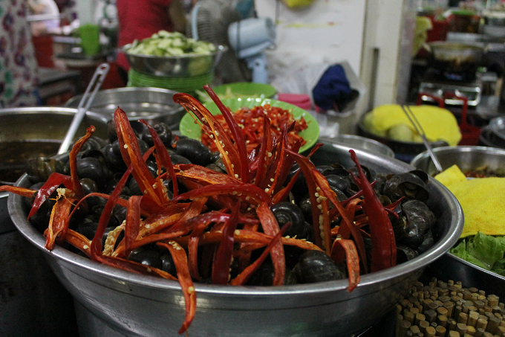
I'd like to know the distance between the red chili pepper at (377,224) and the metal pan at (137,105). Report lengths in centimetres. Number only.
69.7

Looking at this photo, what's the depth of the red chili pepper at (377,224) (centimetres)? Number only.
55.6

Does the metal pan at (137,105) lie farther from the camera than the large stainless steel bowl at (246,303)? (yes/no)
Yes

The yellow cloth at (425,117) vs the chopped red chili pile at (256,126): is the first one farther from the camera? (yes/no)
Yes

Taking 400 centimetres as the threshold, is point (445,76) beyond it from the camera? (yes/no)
No

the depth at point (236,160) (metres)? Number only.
0.612

